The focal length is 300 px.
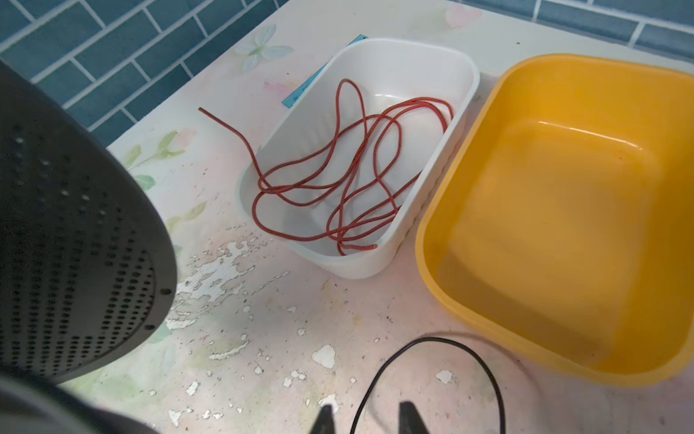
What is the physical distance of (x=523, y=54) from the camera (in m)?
0.377

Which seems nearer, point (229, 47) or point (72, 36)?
point (72, 36)

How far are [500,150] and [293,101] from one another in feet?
0.927

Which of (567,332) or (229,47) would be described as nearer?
(567,332)

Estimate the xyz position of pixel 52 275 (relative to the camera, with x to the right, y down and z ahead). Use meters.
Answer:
(-0.100, 0.019, 0.107)

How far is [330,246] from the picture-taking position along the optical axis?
0.978 feet

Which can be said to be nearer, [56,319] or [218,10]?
[56,319]

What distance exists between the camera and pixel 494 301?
23.7 cm

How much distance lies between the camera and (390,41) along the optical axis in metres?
0.343

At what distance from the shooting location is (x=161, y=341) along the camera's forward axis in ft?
0.992

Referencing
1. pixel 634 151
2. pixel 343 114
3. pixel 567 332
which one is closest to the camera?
pixel 567 332

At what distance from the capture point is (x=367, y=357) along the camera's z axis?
24.2 cm

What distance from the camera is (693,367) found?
0.605 ft

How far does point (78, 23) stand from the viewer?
1.550 ft

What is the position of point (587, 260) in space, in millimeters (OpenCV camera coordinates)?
(200, 34, 235)

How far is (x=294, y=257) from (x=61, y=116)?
9.50 inches

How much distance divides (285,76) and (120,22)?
0.851ft

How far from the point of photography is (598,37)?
0.387 m

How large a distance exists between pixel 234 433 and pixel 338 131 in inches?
12.28

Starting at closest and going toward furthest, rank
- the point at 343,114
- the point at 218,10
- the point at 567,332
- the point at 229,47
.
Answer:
the point at 567,332, the point at 343,114, the point at 218,10, the point at 229,47

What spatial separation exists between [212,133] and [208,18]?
0.829ft

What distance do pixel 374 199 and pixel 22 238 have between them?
0.847 feet

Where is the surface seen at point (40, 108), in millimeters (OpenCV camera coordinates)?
(-71, -23, 77)
